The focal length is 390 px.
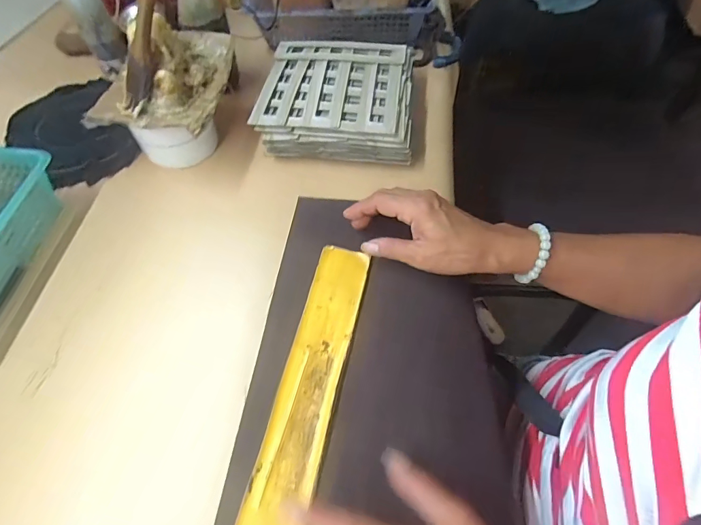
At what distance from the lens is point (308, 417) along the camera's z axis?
304 millimetres

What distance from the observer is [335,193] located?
1.360 feet

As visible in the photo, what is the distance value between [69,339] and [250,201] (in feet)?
0.68

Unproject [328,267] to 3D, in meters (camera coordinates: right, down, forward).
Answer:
(-0.020, 0.005, 0.365)

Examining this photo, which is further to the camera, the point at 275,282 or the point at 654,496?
the point at 275,282

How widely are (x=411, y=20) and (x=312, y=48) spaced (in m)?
0.13

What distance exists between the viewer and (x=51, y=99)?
49.2 centimetres

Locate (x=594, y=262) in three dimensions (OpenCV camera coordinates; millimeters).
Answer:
(196, 0, 317)

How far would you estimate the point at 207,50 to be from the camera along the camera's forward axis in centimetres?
42.2

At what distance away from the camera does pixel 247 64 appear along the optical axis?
21.44 inches

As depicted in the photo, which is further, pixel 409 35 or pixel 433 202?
pixel 409 35

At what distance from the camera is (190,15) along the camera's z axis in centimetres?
42.6

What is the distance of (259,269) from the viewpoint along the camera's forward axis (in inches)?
16.03

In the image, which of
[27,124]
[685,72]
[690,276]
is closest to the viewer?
[690,276]

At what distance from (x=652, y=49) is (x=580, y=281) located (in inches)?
53.16

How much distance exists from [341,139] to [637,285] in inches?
11.63

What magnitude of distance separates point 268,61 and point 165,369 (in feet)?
1.36

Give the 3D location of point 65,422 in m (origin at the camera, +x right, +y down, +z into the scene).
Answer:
(-0.236, 0.133, 0.327)

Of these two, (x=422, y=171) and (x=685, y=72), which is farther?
(x=685, y=72)

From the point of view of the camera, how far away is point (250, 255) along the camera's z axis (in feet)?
1.34

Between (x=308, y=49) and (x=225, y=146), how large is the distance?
15.8 cm

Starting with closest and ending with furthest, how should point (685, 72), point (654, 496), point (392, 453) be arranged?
1. point (654, 496)
2. point (392, 453)
3. point (685, 72)

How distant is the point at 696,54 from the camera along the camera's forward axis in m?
1.27
